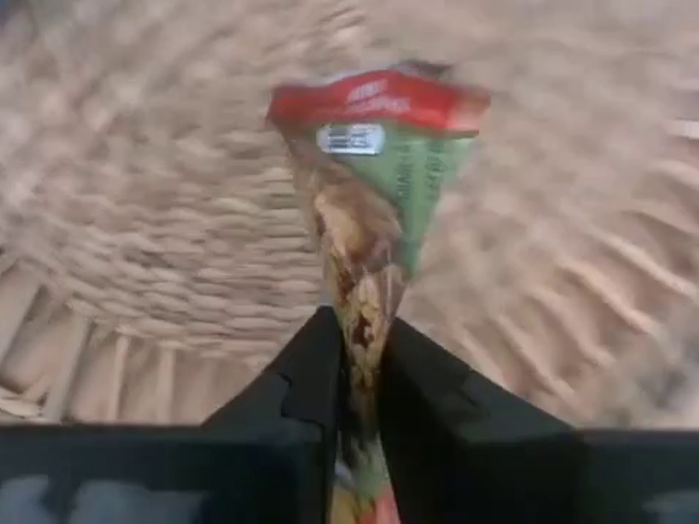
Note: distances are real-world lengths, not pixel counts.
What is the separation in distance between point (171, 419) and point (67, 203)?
0.07 metres

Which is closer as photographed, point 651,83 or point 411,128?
point 411,128

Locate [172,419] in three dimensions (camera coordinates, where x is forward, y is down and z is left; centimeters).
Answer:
(14.0, 4.9, 5.4)

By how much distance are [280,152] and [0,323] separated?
0.10 metres

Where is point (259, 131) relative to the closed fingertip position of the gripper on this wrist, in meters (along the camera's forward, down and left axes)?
(0.028, -0.057, 0.026)

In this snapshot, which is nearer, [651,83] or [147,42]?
[147,42]

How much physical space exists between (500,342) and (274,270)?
77 mm

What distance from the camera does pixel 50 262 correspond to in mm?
129

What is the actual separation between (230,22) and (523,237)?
0.11 m

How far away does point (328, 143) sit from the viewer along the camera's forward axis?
0.09 meters

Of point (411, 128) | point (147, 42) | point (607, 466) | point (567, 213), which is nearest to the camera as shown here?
point (607, 466)

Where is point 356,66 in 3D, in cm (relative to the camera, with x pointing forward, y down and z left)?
(14.2, -5.9, -0.2)

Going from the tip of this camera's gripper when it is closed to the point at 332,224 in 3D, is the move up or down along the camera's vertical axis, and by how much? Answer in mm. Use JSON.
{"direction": "up", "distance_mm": 25}

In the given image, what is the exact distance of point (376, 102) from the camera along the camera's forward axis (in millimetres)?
91

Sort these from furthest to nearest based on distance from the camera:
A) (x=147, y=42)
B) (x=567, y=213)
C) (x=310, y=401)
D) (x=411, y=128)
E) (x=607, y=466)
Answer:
(x=567, y=213) → (x=147, y=42) → (x=411, y=128) → (x=310, y=401) → (x=607, y=466)

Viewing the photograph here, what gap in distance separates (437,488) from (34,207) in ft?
0.42

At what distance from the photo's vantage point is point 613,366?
167mm

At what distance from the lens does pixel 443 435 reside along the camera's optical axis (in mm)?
65

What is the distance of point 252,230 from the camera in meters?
0.14

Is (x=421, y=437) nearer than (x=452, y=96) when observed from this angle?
Yes

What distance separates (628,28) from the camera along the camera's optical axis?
158 millimetres

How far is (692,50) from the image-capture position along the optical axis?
0.534ft

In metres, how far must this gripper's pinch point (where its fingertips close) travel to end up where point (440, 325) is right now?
0.05

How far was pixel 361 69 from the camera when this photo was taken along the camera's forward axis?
142mm

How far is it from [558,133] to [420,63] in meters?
0.05

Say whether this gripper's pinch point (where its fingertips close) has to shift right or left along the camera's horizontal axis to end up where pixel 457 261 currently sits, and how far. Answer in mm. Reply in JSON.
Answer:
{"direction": "right", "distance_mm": 35}

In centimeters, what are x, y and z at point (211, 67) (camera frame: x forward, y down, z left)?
(13.3, -5.7, 4.0)
